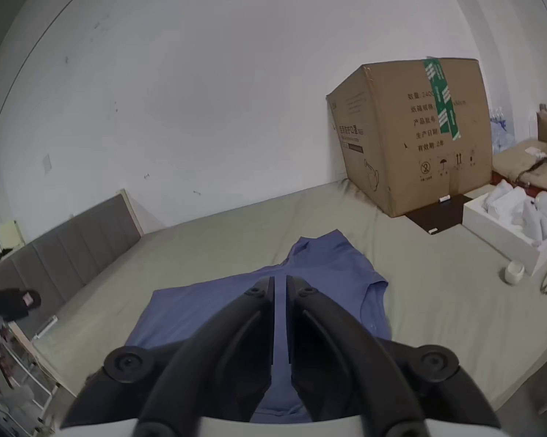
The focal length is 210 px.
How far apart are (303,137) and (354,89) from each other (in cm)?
53.7

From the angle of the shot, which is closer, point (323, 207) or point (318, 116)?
point (323, 207)

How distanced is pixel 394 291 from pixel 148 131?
1496 millimetres

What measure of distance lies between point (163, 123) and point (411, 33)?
173.8 cm

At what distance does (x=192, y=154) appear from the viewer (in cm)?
118.2

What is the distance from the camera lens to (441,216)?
516mm

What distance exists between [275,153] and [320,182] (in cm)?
31.6

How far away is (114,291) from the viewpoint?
68.8 centimetres

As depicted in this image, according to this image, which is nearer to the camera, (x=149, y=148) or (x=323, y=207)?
(x=323, y=207)

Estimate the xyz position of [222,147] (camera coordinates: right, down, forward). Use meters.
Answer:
(-0.303, -0.414, 1.160)

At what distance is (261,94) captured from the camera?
102.7 centimetres

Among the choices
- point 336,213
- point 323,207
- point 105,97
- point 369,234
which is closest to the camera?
point 369,234

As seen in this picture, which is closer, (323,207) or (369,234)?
(369,234)

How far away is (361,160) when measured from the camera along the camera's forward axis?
0.81 metres

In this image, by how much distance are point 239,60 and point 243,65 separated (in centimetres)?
4.4

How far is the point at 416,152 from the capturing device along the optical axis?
0.53 m

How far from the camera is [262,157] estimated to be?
117.2 centimetres

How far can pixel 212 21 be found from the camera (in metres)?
0.83

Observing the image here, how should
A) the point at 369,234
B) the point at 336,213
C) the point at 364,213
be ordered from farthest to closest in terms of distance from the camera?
1. the point at 336,213
2. the point at 364,213
3. the point at 369,234

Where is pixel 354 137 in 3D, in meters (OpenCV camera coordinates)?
(0.345, -0.339, 0.792)

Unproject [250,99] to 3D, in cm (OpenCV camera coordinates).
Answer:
(-13.3, -67.1, 104.0)

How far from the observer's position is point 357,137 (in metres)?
0.76

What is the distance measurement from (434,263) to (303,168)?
36.16 inches
